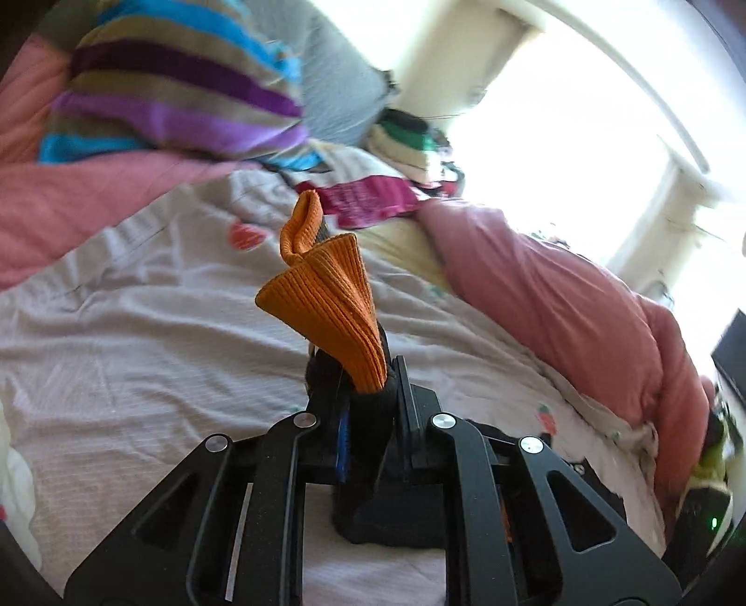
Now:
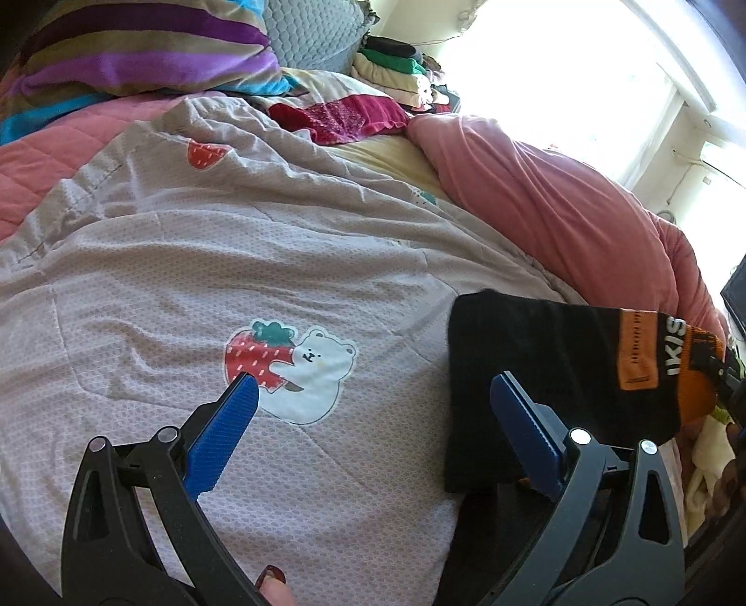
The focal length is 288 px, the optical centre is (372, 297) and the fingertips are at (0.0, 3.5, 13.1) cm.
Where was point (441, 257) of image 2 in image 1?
[446, 353]
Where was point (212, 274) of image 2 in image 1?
[254, 360]
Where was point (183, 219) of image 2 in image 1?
[227, 302]
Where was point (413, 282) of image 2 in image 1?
[421, 377]
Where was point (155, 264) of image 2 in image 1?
[200, 342]
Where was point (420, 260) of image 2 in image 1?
[428, 357]
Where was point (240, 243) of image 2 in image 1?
[279, 334]
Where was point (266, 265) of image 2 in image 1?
[302, 357]
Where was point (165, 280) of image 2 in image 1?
[211, 359]
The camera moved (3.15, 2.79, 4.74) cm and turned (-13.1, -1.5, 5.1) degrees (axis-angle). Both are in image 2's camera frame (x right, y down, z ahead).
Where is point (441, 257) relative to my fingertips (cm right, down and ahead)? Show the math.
Same point in image 1: (446, 353)
Lens distortion: too large to triangulate
Depth ≈ 35.8 cm
Right of the camera ≈ 8.9 cm
Down from the camera ≈ -5.2 cm
Offset = (right, down, depth) − fingertips = (8.9, -5.2, 35.8) − (0.0, 3.5, 13.1) = (8.9, -8.7, 22.7) cm
Is that point where the fingertips would close? no
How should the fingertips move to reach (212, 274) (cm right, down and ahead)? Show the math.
Same point in image 1: (254, 360)
Lens distortion: too large to triangulate
Depth ≈ 20.7 cm
Right of the camera ≈ -12.9 cm
Down from the camera ≈ -1.9 cm
Offset = (right, down, depth) − fingertips = (-12.9, -1.9, 20.7) − (0.0, 3.5, 13.1) = (-12.9, -5.4, 7.6) cm
Is that point where the fingertips would close? no
